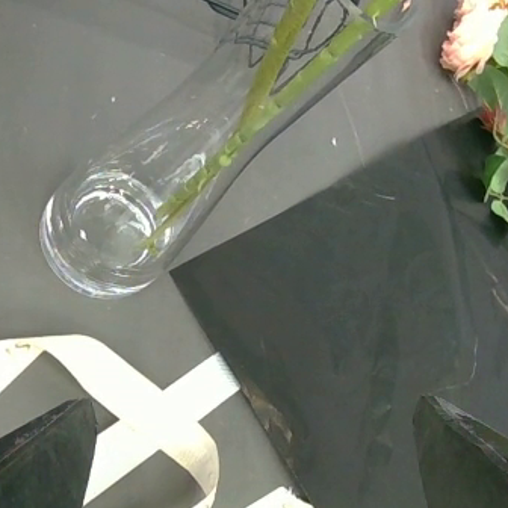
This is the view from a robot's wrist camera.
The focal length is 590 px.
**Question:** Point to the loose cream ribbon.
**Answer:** (136, 455)

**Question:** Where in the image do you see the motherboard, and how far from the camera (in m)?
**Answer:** No motherboard in view, so I can't say.

